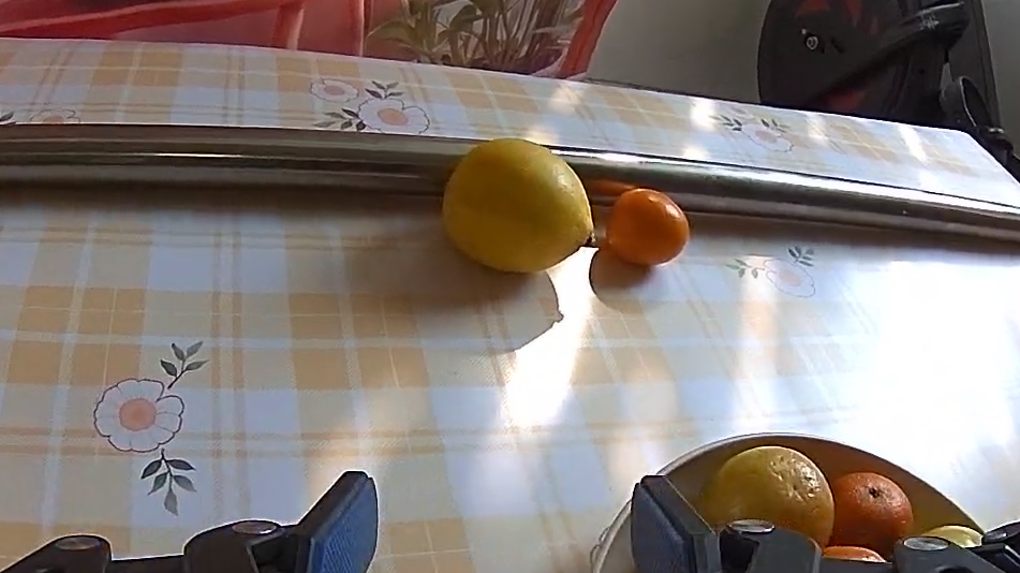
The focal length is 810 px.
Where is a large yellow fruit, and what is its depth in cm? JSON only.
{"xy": [517, 211], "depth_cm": 31.8}
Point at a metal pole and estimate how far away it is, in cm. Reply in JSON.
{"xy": [118, 153], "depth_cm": 31.0}
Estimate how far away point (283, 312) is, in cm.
29.9
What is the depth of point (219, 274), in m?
0.305
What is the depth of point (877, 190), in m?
0.455
